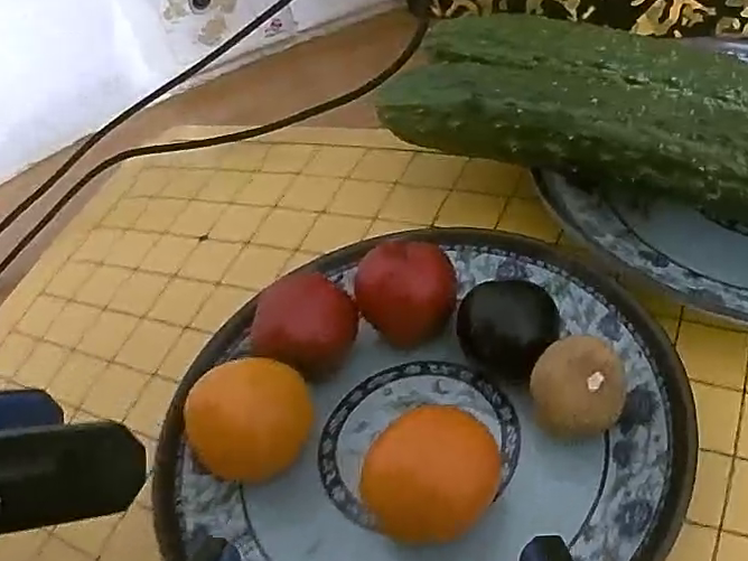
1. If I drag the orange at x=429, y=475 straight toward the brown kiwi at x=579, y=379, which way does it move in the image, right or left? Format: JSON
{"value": "right"}
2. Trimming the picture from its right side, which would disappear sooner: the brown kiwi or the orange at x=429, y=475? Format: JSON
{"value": "the brown kiwi"}
